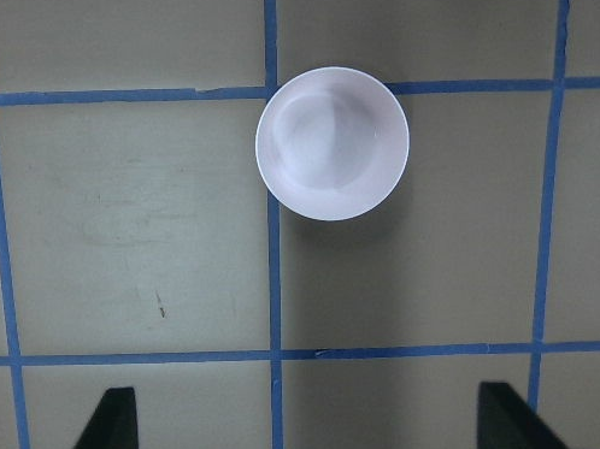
**I'd like the distance from the camera to the pink bowl near column 333, row 143. (in centimetres)**
47.2 cm

**I'm curious how wide the pink bowl near column 333, row 143 is. (in centimetres)**
11.9 cm

